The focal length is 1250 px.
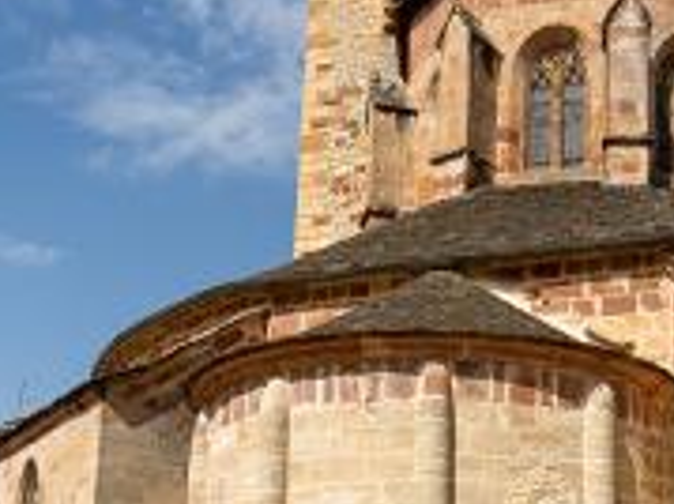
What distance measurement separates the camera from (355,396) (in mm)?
9680

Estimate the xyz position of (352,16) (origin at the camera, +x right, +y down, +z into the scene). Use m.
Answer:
(0.37, -4.47, 24.71)

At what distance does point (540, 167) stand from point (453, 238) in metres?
4.14

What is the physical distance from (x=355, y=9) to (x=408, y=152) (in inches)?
288

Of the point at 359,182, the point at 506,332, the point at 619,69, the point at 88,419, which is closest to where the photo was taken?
the point at 506,332

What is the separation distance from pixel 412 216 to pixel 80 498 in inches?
222

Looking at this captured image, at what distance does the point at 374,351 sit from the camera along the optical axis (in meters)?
9.66

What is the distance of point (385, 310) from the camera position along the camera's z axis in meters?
10.4

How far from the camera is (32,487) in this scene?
1401cm

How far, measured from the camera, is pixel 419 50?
63.2 ft

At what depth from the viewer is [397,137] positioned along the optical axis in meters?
18.2

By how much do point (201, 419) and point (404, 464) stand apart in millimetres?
2500

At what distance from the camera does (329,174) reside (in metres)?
23.6

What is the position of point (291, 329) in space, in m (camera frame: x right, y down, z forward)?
(-0.43, 0.79, 12.69)

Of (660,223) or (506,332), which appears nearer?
(506,332)

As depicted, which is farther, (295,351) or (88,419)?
(88,419)

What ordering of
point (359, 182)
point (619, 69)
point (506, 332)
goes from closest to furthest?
1. point (506, 332)
2. point (619, 69)
3. point (359, 182)

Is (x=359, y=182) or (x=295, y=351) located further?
(x=359, y=182)

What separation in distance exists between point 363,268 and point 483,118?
17.3 feet

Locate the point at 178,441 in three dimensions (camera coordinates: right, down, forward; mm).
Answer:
(-1511, 1858, 12240)

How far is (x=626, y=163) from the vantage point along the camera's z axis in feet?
51.5

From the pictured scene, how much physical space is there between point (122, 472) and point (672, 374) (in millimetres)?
5177

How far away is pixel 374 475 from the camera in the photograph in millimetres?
9443
